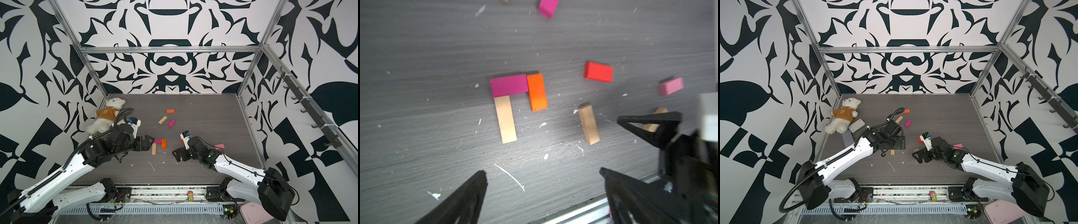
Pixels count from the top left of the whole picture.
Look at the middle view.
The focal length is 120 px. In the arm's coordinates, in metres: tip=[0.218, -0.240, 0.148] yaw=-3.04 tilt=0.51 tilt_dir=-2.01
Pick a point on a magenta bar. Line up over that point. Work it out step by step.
Magenta bar: at (508, 85)
Spot straight below the gripper: (521, 134)
Gap right in the image: about -0.022 m
Gap up in the image: about 0.081 m
Image right, in the arm's axes = (cos(yaw), sin(yaw)) = (cos(-3.04), sin(-3.04)) = (-0.995, -0.101)
Image up, in the arm's axes = (-sin(yaw), cos(yaw)) = (0.101, -0.995)
Move = gap right * image right + gap up * image up = -0.022 * (-0.995, -0.101) + 0.081 * (0.101, -0.995) = (0.030, -0.078) m
Goal = tip + move = (0.218, -0.240) + (0.030, -0.078) = (0.248, -0.318) m
Distance to move = sqrt(0.030^2 + (-0.078)^2) = 0.084 m
Lined up already (within 0.02 m)? 0.084 >= 0.02, so no
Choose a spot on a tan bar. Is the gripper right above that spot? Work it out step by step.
Tan bar: at (505, 120)
Spot straight below the gripper: (521, 134)
Gap right in the image: about -0.027 m
Gap up in the image: about 0.028 m
Image right, in the arm's axes = (cos(yaw), sin(yaw)) = (cos(-3.04), sin(-3.04)) = (-0.995, -0.101)
Image up, in the arm's axes = (-sin(yaw), cos(yaw)) = (0.101, -0.995)
Move = gap right * image right + gap up * image up = -0.027 * (-0.995, -0.101) + 0.028 * (0.101, -0.995) = (0.030, -0.025) m
Goal = tip + move = (0.218, -0.240) + (0.030, -0.025) = (0.248, -0.265) m
Distance to move = sqrt(0.030^2 + (-0.025)^2) = 0.039 m
Lined up (within 0.02 m)? 0.039 >= 0.02, so no
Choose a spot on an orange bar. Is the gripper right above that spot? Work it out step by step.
Orange bar: at (536, 92)
Spot straight below the gripper: (521, 134)
Gap right in the image: about 0.026 m
Gap up in the image: about 0.072 m
Image right, in the arm's axes = (cos(yaw), sin(yaw)) = (cos(-3.04), sin(-3.04)) = (-0.995, -0.101)
Image up, in the arm's axes = (-sin(yaw), cos(yaw)) = (0.101, -0.995)
Move = gap right * image right + gap up * image up = 0.026 * (-0.995, -0.101) + 0.072 * (0.101, -0.995) = (-0.019, -0.074) m
Goal = tip + move = (0.218, -0.240) + (-0.019, -0.074) = (0.199, -0.314) m
Distance to move = sqrt((-0.019)^2 + (-0.074)^2) = 0.076 m
Lined up (within 0.02 m)? 0.076 >= 0.02, so no
